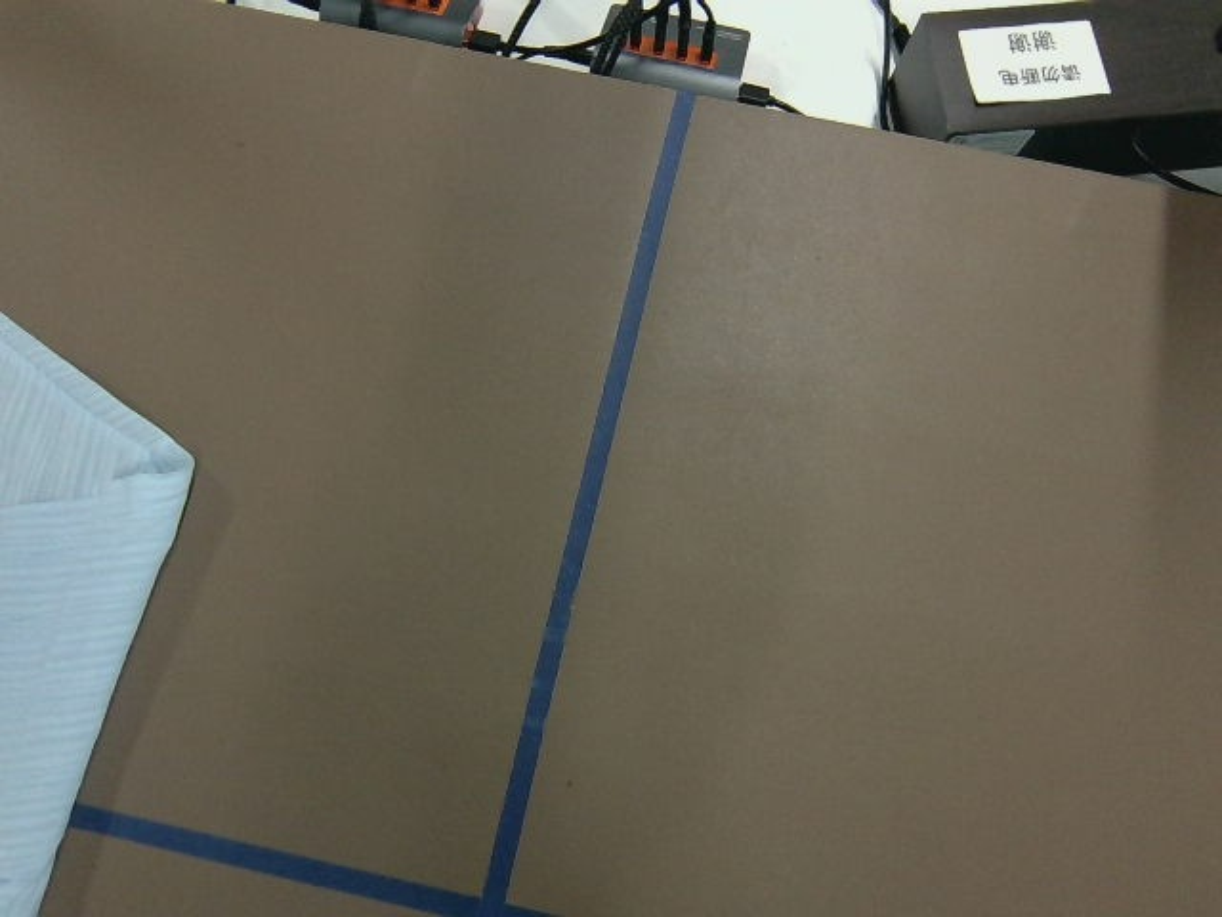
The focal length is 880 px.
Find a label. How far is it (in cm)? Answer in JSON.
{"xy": [1041, 62], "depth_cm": 50.6}
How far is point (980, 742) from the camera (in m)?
0.387
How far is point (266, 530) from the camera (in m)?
0.405
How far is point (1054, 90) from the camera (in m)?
0.502
